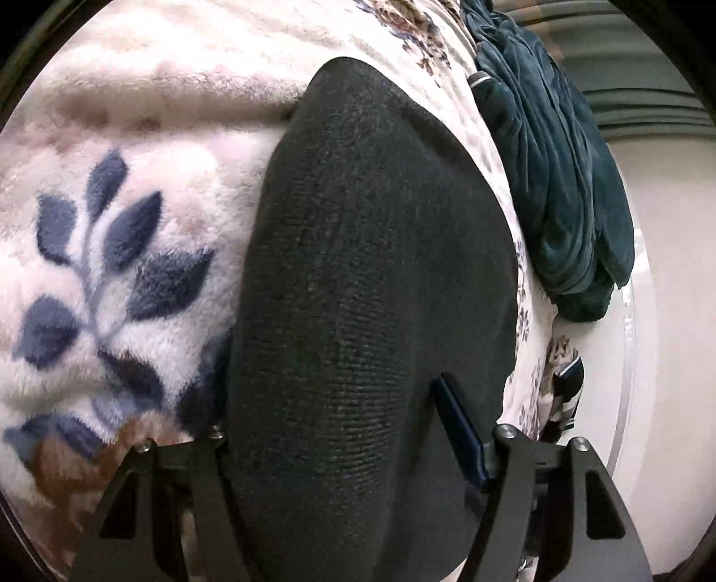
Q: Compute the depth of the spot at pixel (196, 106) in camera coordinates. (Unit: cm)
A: Approx. 6.4 cm.
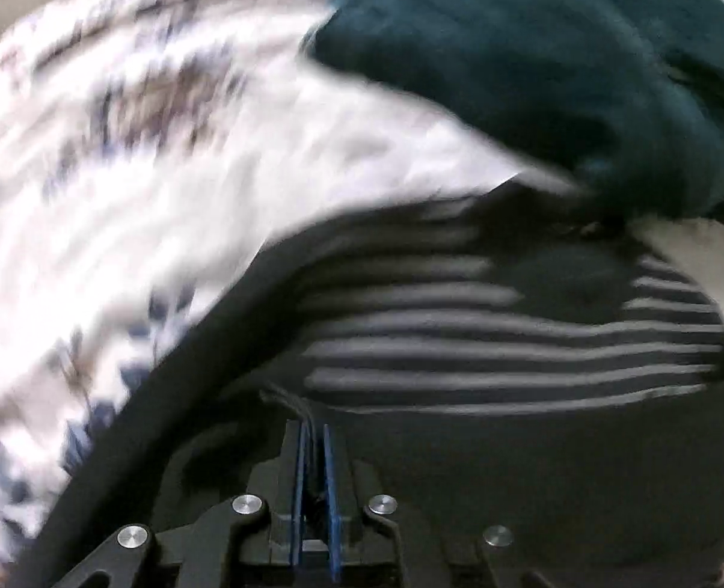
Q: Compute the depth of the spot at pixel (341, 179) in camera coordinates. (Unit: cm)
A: Approx. 27.1 cm.
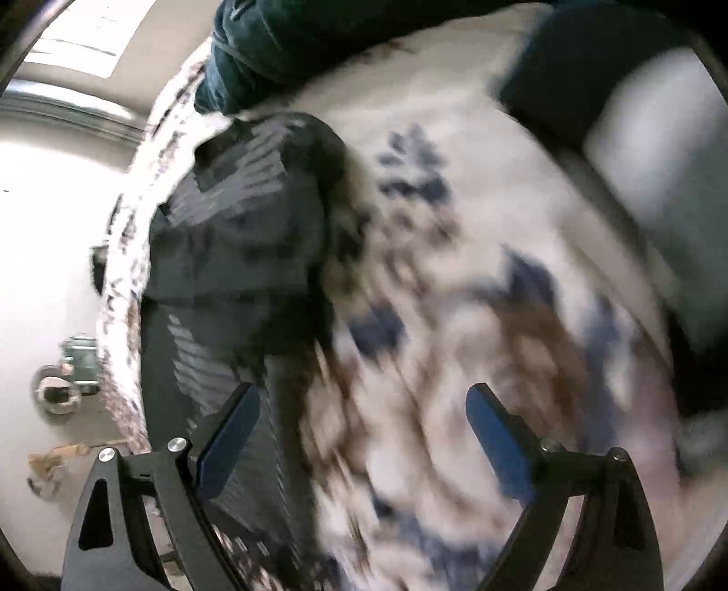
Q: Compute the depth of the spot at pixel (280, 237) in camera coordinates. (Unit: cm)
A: Approx. 24.3 cm.
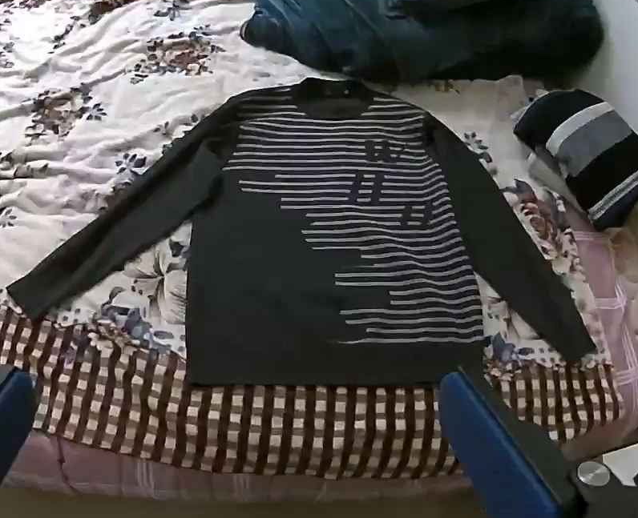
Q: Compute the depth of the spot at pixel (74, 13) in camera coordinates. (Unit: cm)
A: Approx. 99.7 cm.
